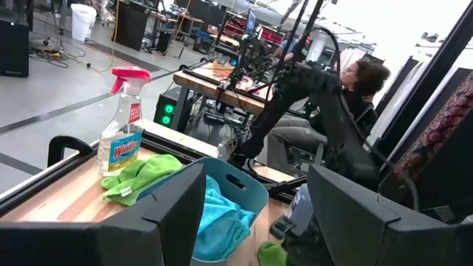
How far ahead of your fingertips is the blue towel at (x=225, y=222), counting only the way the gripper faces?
Approximately 253 millimeters.

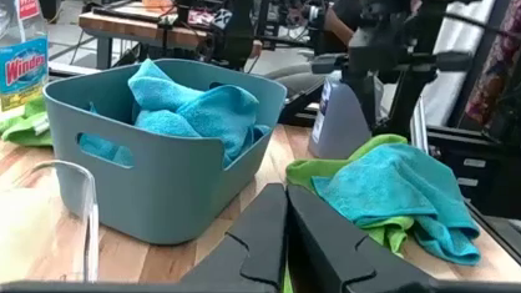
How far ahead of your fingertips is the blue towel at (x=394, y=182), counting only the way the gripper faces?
Approximately 335 millimeters.

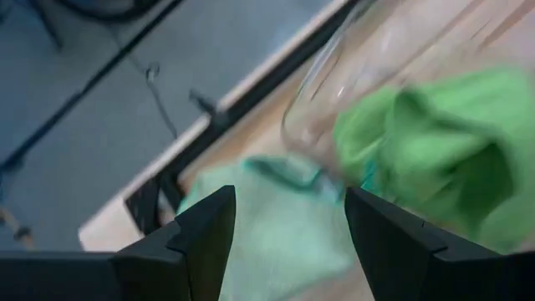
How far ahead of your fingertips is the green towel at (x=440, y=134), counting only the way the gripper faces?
Approximately 111 millimeters.

